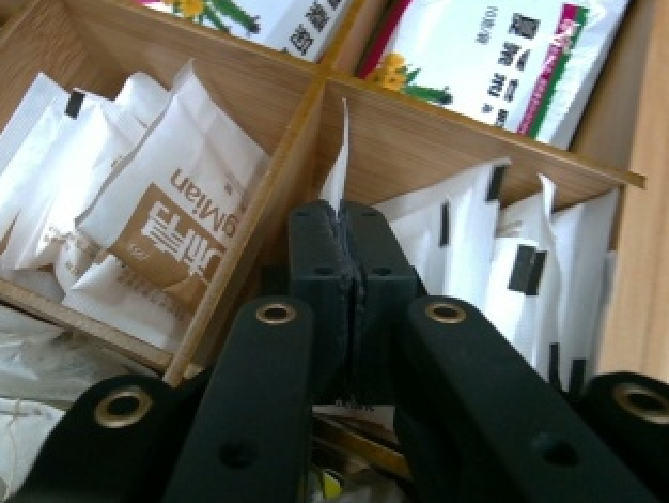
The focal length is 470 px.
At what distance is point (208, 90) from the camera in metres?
0.118

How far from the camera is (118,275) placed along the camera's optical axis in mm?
99

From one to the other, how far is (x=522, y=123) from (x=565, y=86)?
16 mm

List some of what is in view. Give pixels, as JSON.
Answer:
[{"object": "white tea sachet", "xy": [334, 183]}]

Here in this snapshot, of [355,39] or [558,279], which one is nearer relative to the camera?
[558,279]

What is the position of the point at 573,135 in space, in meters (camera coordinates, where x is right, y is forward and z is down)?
(0.069, 0.140, -0.034)

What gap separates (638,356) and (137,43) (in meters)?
0.128

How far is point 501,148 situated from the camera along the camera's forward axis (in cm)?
10.5

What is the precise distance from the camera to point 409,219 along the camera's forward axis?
120mm

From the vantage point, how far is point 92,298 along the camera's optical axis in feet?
0.316

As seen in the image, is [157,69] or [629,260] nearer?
[629,260]

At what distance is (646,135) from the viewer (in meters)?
0.105

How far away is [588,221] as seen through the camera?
10.3cm

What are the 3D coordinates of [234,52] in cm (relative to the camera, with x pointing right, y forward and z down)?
(-2.3, 10.6, -4.6)

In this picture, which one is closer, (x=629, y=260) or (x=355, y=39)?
(x=629, y=260)

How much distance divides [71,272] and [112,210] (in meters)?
0.019

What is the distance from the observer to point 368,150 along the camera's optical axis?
0.118 meters

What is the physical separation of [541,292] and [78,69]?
0.125 m
